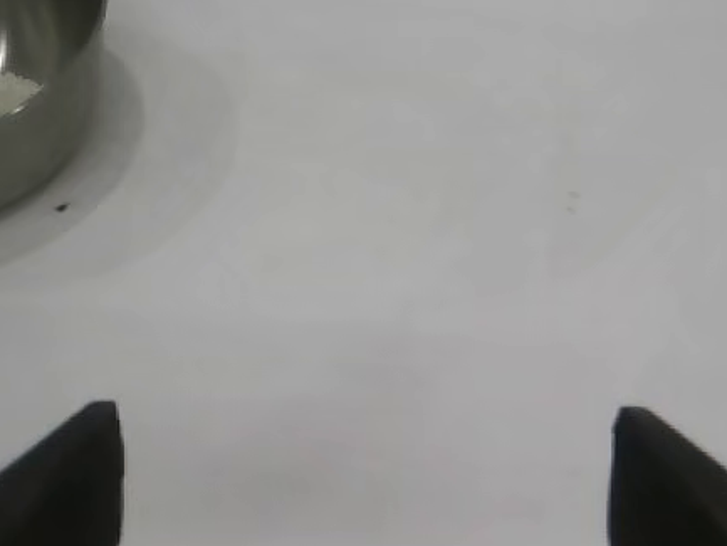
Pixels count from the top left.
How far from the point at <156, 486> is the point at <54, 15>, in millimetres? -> 284
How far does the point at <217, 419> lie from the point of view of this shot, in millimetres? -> 373
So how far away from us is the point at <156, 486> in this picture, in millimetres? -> 354
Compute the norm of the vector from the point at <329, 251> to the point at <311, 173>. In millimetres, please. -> 56
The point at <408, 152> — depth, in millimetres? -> 477
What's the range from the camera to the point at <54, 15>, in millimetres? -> 489
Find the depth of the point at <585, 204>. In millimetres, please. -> 452
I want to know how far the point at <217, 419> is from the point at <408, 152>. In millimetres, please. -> 188
